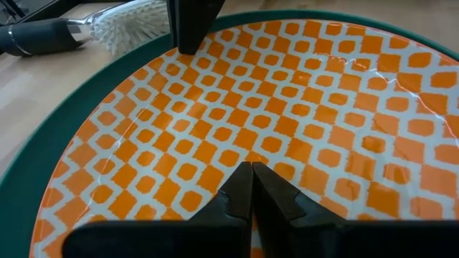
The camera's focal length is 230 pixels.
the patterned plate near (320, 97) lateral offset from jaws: right by 5 centimetres
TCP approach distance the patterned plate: 5 centimetres
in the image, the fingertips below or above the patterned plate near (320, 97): below
